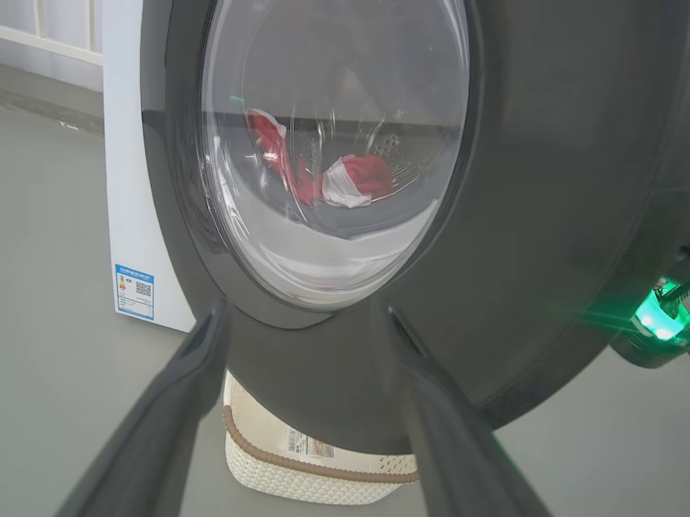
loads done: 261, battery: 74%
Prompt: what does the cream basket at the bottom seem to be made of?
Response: it looks like it's made of woven-look plastic.

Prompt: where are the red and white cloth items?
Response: they're inside the drum, behind the round clear door.

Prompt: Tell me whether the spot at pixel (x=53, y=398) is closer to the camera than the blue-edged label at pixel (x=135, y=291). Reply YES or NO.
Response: YES

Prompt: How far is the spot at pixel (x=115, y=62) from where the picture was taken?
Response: 362 mm

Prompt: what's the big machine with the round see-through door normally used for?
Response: washing clothes

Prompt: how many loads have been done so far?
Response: 261 loads have been done so far.

